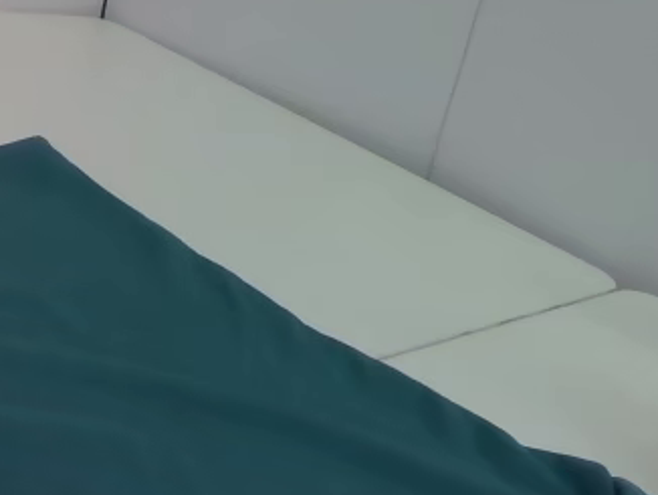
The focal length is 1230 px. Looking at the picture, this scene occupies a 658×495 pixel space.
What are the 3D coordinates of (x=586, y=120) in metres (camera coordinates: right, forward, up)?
(0.190, 0.905, 0.094)

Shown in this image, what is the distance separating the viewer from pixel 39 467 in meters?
0.458

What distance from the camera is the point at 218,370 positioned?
1.863 feet

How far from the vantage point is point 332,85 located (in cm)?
104.0

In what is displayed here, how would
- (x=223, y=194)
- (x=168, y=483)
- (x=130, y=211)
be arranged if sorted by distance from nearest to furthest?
(x=168, y=483)
(x=130, y=211)
(x=223, y=194)

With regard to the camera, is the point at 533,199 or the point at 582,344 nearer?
the point at 582,344

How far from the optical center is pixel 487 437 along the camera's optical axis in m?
0.567

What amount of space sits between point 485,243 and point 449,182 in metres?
0.128

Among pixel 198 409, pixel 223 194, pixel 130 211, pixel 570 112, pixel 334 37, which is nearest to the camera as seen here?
pixel 198 409

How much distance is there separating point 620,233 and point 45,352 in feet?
1.623

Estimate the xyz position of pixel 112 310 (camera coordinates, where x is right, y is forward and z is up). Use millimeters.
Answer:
(-105, 597, -30)

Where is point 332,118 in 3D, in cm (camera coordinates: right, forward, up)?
(0.3, 104.4, 11.0)

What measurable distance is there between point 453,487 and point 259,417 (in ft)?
0.292

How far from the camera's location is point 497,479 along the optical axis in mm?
541

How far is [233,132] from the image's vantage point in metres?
0.946

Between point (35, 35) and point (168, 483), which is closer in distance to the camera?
point (168, 483)

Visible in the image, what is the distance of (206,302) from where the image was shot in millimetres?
630

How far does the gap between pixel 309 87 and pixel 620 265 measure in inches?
12.41

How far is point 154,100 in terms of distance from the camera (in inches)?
38.09

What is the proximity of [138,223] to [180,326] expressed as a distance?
11.7 cm

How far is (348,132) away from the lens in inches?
40.75

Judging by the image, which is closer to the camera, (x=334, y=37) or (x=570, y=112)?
(x=570, y=112)

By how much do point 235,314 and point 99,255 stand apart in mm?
82
